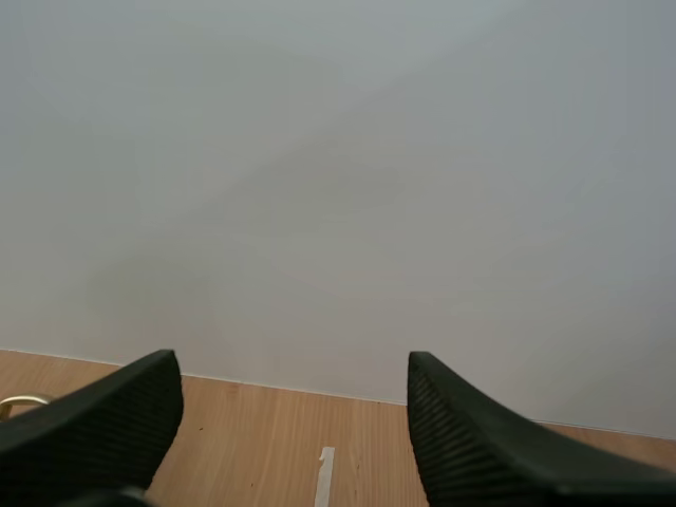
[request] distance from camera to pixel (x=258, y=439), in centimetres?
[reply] Roughly 40.4 centimetres.
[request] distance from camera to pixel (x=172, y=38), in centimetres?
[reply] Estimated at 23.6 centimetres.
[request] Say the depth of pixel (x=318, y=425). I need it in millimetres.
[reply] Depth: 421 millimetres.
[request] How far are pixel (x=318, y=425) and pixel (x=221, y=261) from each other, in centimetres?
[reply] Close to 20.1 centimetres.
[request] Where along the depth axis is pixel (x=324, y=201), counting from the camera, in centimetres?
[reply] Maybe 29.6 centimetres.
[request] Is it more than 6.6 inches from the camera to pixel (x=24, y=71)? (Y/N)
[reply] Y
